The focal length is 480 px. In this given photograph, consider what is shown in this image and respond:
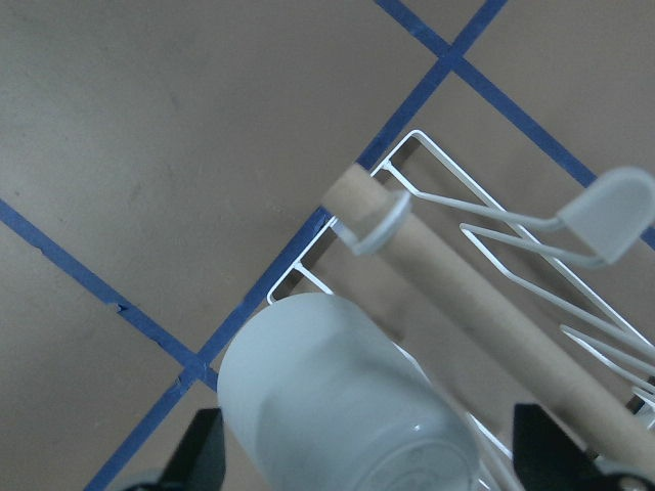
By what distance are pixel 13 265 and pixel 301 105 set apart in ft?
0.64

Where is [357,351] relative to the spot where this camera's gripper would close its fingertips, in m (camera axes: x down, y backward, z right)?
(-0.020, -0.007, -0.002)

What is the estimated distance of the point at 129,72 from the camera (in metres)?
0.28

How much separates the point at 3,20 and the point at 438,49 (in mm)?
253

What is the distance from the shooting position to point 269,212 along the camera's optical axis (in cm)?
28.4

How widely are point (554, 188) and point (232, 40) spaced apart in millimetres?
210

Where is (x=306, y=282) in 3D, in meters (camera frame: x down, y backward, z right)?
(0.022, -0.287, -0.014)

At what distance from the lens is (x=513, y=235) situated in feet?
0.94

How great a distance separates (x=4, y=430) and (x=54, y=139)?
17.9 cm

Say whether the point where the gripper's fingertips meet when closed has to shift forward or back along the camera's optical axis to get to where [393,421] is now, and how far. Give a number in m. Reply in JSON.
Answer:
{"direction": "back", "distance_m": 0.021}

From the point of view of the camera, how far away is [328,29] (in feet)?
0.91

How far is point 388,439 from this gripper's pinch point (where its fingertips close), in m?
0.02

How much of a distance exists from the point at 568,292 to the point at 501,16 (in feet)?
0.56

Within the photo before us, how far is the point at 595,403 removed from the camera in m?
0.12

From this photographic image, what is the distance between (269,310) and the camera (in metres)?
0.20

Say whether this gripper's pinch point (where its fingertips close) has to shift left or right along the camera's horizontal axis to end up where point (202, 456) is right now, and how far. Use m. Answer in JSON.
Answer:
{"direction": "left", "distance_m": 0.045}

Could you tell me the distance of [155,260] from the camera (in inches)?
11.19

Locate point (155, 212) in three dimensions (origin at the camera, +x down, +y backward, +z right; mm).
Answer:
(-20, -282, -103)

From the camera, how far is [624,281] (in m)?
0.29

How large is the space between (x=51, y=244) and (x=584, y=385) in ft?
0.93

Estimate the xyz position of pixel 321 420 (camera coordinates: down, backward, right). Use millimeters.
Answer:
(55, -149, -2)

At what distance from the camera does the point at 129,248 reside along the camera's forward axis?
11.16 inches
